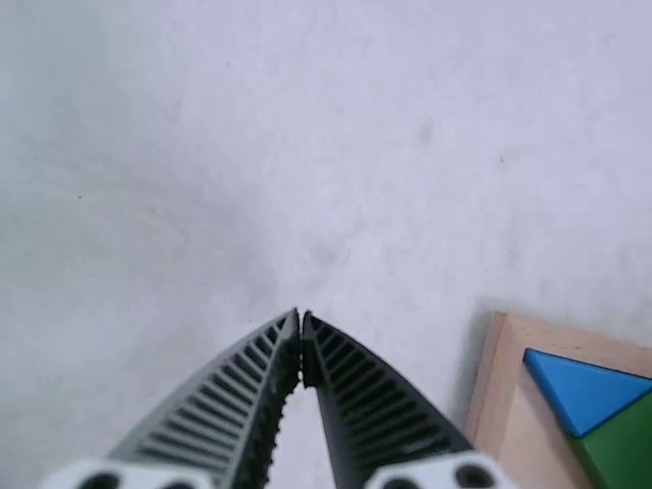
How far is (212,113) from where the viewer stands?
0.155 meters

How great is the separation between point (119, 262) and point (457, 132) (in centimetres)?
12.2

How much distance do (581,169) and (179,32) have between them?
14.6 centimetres

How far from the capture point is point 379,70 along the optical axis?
15.9 cm

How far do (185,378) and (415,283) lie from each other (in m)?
0.082

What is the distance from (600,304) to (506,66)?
0.089m

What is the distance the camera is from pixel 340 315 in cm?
15.5

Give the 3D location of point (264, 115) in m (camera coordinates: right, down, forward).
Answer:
(-0.021, -0.044, 0.156)

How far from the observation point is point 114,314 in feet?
0.493

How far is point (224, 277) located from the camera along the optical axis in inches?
6.02

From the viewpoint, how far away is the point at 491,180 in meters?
0.161

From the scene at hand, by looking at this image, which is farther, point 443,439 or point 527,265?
point 527,265

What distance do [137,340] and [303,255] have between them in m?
0.061

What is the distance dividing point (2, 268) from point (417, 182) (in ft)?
0.457

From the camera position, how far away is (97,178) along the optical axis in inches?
5.97

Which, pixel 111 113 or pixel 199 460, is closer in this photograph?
pixel 199 460

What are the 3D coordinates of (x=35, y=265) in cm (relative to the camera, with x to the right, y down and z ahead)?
(-9.4, 0.6, 14.9)

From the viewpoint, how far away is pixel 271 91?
0.157 metres

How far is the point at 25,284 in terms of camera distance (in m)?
0.149

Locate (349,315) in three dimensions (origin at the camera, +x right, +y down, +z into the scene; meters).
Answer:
(0.008, 0.023, 0.155)
